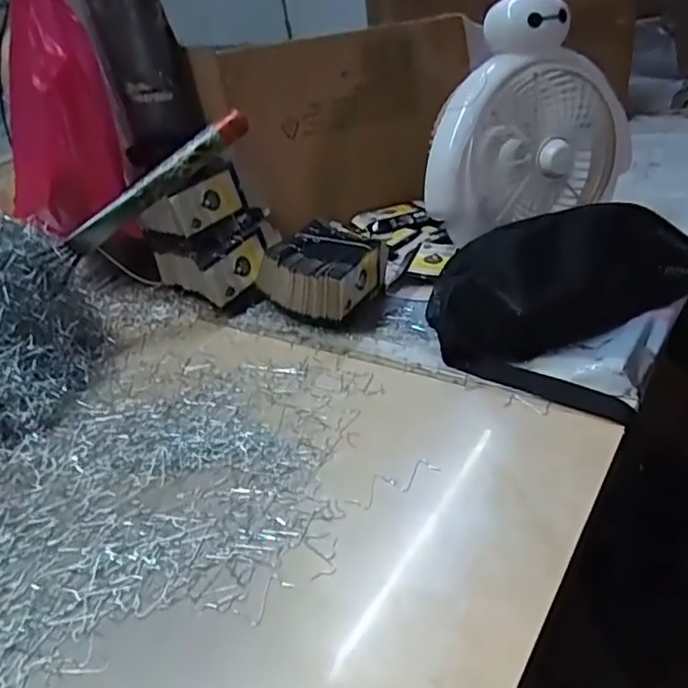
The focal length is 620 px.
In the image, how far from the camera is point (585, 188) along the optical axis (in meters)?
0.741

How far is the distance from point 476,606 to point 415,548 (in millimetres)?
54

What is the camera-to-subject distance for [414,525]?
1.365ft

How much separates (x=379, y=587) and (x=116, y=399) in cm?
32.9

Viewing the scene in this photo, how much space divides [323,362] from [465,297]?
148 mm

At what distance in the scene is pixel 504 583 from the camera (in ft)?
1.221

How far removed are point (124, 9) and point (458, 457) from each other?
608 millimetres

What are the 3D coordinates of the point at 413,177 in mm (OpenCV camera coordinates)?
(102, -243, 910)

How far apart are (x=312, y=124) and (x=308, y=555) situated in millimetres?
572

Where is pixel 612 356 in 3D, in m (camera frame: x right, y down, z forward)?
(0.230, 0.010, 0.533)

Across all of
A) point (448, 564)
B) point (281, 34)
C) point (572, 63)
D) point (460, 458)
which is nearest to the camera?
point (448, 564)

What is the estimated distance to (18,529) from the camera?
45.2cm

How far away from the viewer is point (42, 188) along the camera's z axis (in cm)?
71.9

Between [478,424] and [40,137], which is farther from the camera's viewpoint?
[40,137]

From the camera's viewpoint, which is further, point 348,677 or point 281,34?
point 281,34

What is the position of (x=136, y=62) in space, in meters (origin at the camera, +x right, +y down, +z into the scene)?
(-0.239, -0.325, 0.718)

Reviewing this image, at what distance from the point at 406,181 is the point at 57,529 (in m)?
0.671

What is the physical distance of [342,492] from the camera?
1.464 ft

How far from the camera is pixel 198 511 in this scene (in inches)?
17.68

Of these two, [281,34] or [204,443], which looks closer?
[204,443]

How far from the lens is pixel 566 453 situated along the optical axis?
45.8cm

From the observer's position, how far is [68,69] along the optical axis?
2.160 feet

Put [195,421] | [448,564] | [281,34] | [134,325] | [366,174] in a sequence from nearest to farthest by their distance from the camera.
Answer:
[448,564] → [195,421] → [134,325] → [366,174] → [281,34]
